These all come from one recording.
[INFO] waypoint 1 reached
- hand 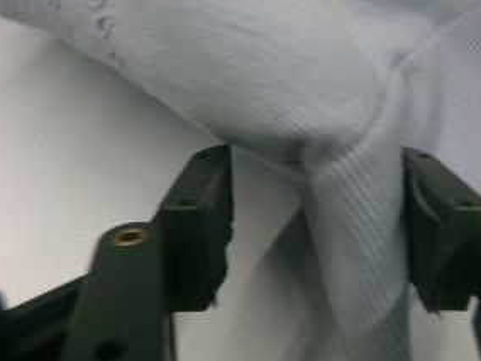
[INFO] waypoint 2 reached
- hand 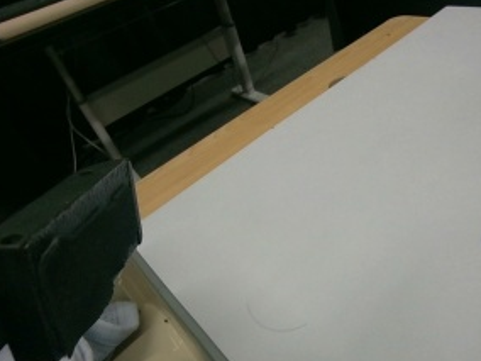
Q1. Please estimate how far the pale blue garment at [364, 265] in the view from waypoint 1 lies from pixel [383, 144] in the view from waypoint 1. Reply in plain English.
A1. distance from the pale blue garment at [364, 265] in the view from waypoint 1 to pixel [383, 144] in the view from waypoint 1 is roughly 1.1 inches

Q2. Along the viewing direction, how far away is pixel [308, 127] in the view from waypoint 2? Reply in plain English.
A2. The estimated depth of pixel [308, 127] in the view from waypoint 2 from the camera is 16.6 inches.

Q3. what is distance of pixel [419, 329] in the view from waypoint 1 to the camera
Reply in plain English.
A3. The distance between the camera and pixel [419, 329] in the view from waypoint 1 comes out to 4.2 inches.

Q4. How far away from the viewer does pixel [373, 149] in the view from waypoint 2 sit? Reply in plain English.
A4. The range from the camera to pixel [373, 149] in the view from waypoint 2 is 14.1 inches.

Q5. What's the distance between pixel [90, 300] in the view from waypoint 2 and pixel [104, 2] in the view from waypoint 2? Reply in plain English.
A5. A straight line from pixel [90, 300] in the view from waypoint 2 to pixel [104, 2] in the view from waypoint 2 would be 43.1 inches long.

